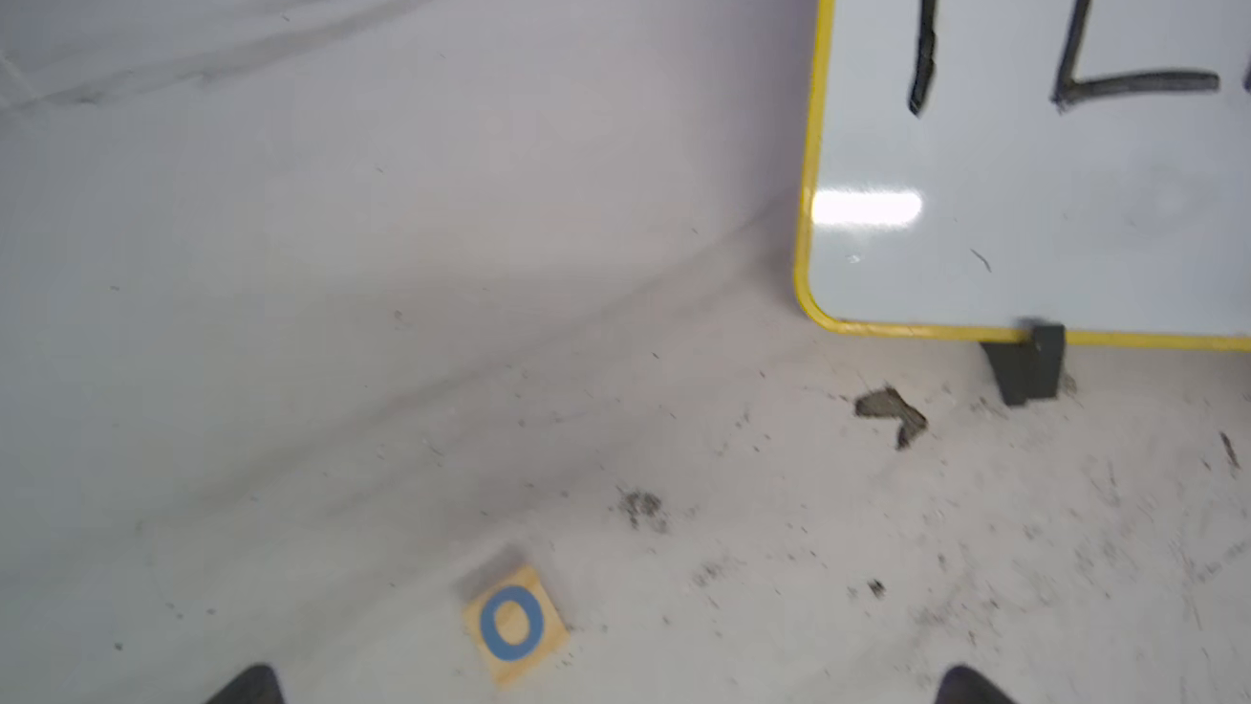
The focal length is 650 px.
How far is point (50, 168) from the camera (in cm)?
33.5
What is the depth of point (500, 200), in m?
0.336
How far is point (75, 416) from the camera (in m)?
0.280
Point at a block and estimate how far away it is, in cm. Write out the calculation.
Location: (513, 624)
Opposite edges: (476, 646), (553, 605)
Span in the image = √((553 - 476)² + (646 - 605)²) = 87 px
True span ≈ 3.0 cm
Depth = focal length · true span / span in the image = 650 · 3.0 / 87 = 22.4 cm
